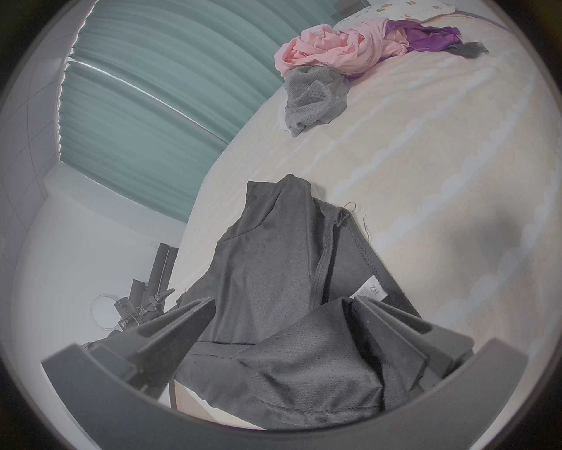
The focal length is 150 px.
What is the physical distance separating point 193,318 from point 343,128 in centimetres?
28.2

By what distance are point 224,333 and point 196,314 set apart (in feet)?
0.616

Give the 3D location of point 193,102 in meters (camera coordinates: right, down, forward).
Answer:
(-0.795, -1.110, 1.012)

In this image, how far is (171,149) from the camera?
1331 mm

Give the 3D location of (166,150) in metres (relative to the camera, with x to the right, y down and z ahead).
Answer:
(-1.277, -0.832, 1.327)

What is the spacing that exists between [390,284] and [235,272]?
21.7cm

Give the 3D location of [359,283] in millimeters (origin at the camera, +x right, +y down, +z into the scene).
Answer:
(66, 48, 113)

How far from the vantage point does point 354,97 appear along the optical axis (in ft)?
0.696

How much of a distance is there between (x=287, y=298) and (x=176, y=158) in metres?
1.946

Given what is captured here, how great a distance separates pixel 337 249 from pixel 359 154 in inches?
4.77

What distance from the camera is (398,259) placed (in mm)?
100

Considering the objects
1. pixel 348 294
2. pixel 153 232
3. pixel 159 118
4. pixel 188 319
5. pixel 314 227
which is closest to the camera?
pixel 188 319

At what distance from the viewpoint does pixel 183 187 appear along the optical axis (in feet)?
5.829

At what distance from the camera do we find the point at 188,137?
126.7cm

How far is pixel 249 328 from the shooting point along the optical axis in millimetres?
174

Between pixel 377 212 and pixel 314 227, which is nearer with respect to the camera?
pixel 377 212

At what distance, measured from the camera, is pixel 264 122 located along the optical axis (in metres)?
0.573

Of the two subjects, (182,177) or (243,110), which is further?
(182,177)

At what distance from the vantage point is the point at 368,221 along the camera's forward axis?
0.131 metres

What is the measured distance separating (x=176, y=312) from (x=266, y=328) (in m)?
0.124

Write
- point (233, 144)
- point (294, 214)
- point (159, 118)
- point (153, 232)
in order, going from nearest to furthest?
point (294, 214) < point (233, 144) < point (159, 118) < point (153, 232)

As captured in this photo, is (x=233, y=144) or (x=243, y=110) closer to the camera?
(x=233, y=144)

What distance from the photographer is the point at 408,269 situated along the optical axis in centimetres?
9.2
